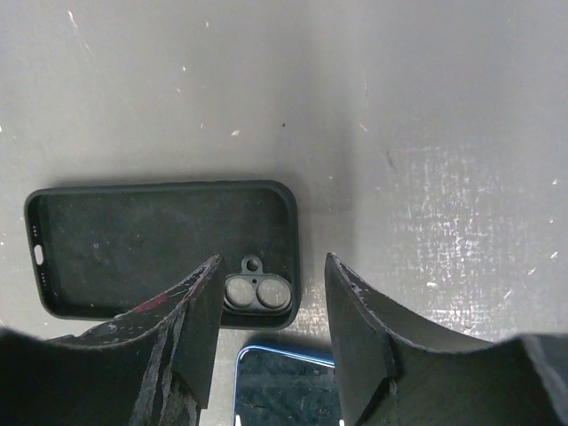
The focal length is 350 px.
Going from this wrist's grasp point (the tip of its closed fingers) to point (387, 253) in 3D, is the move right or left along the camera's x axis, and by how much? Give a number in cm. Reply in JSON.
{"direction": "right", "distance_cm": 5.3}

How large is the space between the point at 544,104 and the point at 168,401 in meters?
0.17

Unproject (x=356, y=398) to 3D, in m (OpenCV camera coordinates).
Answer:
(0.018, 0.046, 0.086)

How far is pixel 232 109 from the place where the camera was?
166mm

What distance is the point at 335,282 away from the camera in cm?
12.0

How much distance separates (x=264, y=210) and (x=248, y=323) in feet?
0.20

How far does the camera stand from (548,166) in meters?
0.14

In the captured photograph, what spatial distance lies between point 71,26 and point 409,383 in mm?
211

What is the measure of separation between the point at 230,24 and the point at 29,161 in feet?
0.45

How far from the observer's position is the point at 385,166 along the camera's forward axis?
15.8cm

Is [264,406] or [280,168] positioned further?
[264,406]

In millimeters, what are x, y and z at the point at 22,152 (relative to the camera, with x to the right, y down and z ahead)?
(-146, -36, 192)

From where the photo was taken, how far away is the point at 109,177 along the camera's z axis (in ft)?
0.61

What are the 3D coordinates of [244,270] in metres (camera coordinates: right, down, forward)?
(-0.020, 0.028, 0.179)

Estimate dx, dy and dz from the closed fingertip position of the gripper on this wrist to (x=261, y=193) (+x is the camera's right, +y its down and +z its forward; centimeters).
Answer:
(-0.7, -3.1, 1.6)

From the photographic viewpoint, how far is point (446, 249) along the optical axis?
16.0 centimetres

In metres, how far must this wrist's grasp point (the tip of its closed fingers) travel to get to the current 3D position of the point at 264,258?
0.03

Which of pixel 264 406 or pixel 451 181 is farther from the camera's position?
pixel 264 406

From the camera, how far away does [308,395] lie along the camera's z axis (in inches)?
7.13

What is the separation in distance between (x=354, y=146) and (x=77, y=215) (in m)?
0.15

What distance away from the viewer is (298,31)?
15.3cm

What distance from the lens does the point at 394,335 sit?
2.73 inches

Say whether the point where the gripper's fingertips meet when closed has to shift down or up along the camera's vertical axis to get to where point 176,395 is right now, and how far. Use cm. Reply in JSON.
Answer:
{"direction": "down", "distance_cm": 2.2}

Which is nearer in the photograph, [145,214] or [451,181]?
[451,181]
